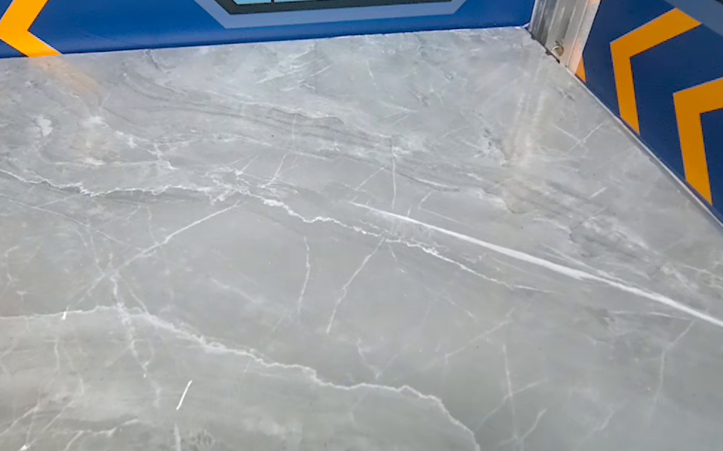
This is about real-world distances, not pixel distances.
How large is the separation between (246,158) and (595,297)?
203mm

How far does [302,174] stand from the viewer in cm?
29.5

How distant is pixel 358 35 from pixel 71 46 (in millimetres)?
253

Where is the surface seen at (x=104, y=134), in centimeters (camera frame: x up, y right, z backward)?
(5.5, -16.5, -31.2)

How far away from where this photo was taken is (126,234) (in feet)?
0.833

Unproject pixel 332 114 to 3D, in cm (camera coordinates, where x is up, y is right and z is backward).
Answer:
(7.1, -2.1, -34.0)

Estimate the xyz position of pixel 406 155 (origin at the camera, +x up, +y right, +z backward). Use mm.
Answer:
(41, 27, -312)

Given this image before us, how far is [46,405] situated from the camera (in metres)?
0.191

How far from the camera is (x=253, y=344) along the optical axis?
215mm

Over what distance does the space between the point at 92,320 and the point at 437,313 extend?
15.4 centimetres

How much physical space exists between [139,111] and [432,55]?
0.748 ft

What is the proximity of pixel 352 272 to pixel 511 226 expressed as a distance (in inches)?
3.61

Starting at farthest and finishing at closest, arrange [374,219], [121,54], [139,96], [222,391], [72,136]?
[121,54] > [139,96] > [72,136] > [374,219] > [222,391]

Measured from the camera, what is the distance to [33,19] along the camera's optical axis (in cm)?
39.4

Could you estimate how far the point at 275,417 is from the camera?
0.194m

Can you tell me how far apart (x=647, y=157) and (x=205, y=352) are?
11.20 inches

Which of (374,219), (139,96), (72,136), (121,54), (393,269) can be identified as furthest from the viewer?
(121,54)

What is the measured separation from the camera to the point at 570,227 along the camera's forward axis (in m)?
0.276

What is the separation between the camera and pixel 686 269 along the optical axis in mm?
259

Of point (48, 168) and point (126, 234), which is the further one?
point (48, 168)

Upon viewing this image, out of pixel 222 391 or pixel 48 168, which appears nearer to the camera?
pixel 222 391

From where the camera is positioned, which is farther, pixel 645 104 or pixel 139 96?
pixel 645 104

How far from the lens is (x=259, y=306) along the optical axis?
228 millimetres
